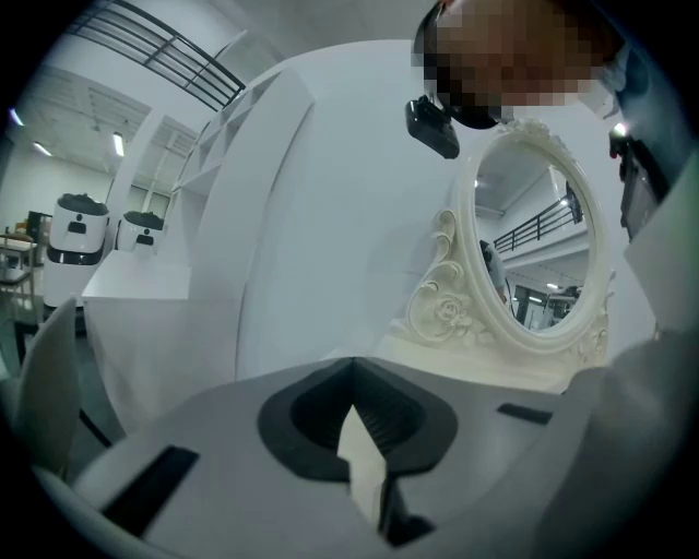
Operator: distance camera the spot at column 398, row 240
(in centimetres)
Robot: The camera is 42.0 centimetres from the spot at column 398, row 240.
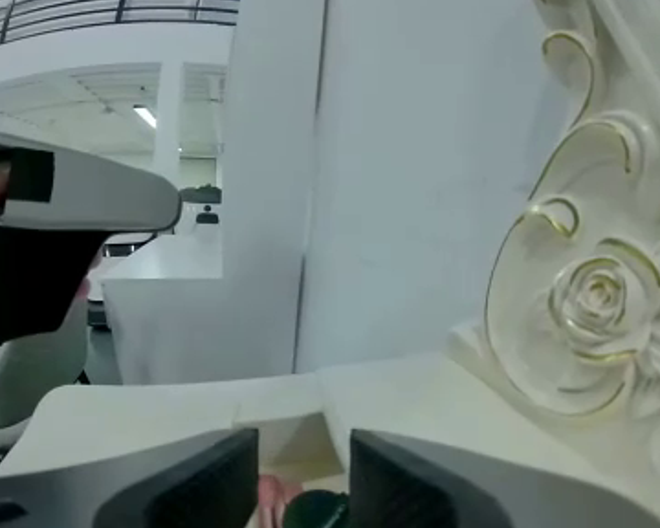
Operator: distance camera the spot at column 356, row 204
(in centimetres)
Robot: The camera is 52.1 centimetres from the spot at column 356, row 204.
